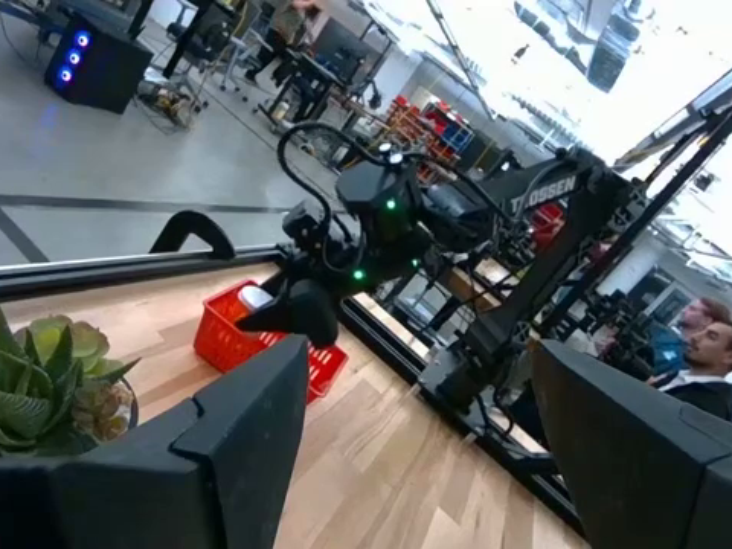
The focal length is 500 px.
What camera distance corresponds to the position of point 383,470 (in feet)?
1.783

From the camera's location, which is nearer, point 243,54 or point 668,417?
point 668,417

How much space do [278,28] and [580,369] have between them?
519.2cm

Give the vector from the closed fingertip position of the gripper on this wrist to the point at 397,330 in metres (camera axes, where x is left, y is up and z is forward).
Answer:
(-0.044, -0.081, 0.789)

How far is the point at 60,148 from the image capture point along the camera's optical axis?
258.3cm

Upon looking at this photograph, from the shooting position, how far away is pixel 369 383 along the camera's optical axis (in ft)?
2.262

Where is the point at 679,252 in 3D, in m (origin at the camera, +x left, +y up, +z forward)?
(-2.600, 0.184, 3.984)

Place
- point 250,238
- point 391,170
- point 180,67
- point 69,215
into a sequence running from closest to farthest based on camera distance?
1. point 391,170
2. point 69,215
3. point 250,238
4. point 180,67

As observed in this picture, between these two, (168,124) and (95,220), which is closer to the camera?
(95,220)

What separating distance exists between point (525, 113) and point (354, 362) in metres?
4.538

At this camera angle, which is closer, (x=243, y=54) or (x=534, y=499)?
(x=534, y=499)

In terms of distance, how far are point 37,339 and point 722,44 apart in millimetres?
4828

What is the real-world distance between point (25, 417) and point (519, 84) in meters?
5.024

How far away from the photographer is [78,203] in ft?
7.448

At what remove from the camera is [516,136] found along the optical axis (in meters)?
4.721

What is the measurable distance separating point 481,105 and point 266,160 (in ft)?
6.906

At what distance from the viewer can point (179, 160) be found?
11.337 feet

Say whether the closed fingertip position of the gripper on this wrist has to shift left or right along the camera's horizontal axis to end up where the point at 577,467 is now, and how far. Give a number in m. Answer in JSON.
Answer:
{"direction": "right", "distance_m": 0.024}

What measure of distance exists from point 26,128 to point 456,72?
11.740 ft

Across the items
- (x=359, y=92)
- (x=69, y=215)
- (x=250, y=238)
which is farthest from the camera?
(x=359, y=92)

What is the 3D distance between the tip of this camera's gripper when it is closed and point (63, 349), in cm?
24.2

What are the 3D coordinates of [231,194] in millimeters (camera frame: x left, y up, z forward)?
(956, 569, 3549)

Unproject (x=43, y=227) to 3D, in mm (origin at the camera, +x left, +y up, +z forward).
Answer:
(1260, 182, 1962)

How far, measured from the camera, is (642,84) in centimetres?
427.8

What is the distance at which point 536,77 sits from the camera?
14.990 feet

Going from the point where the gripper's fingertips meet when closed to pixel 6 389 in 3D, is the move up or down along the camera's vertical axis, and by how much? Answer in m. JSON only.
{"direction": "down", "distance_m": 0.035}

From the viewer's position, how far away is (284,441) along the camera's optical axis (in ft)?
0.298
